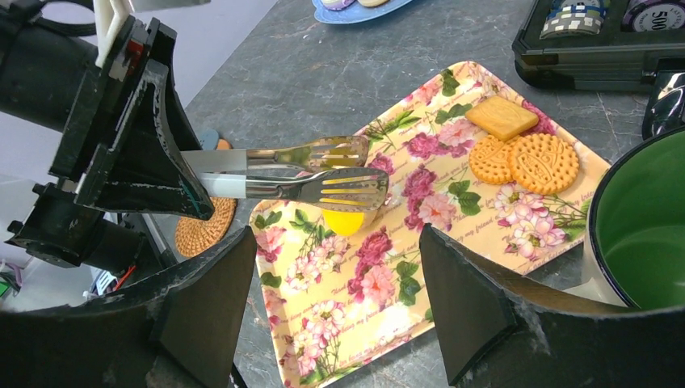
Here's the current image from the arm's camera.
remaining stroke from the gripper tips to the woven coaster near (198, 234)	6.6 in
the woven coaster near (198, 234) left-right offset from the fingertips	left: 7.3 in
